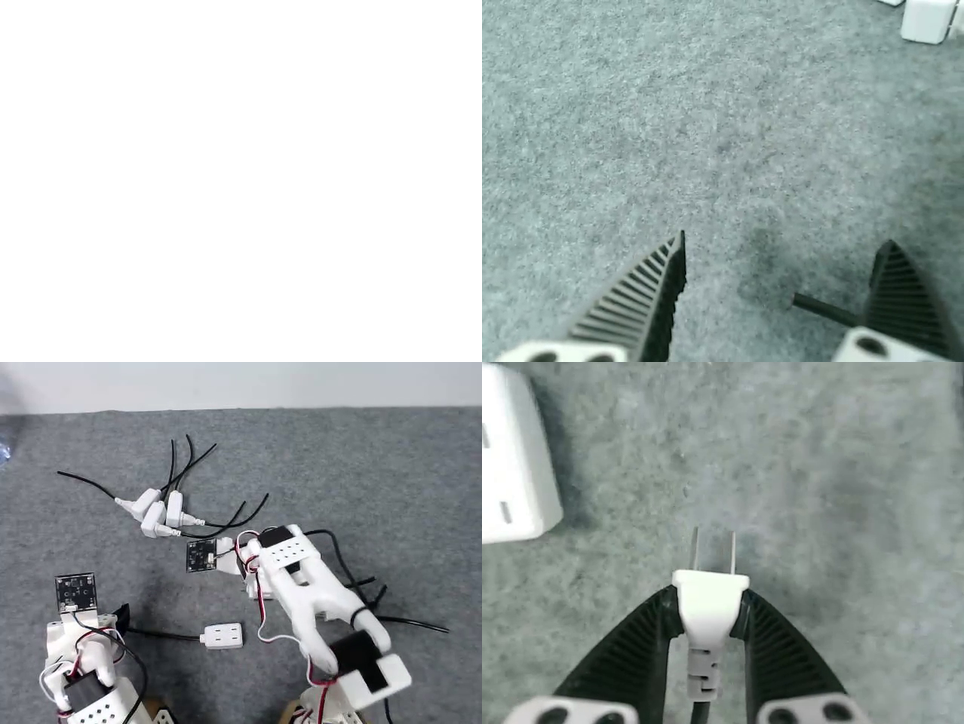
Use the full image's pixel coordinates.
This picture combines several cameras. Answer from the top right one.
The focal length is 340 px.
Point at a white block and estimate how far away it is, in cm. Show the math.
Pixel: (926, 15)
Edges: (903, 15), (949, 23)
Apparent span = sqrt((949 - 903)**2 + (23 - 15)**2) = 47 px
Physical span ~ 1.9 cm
Depth = focal length * physical span / apparent span = 340 * 1.9 / 47 = 13.7 cm
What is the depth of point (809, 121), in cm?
15.3
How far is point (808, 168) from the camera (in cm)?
14.7
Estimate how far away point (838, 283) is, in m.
0.135
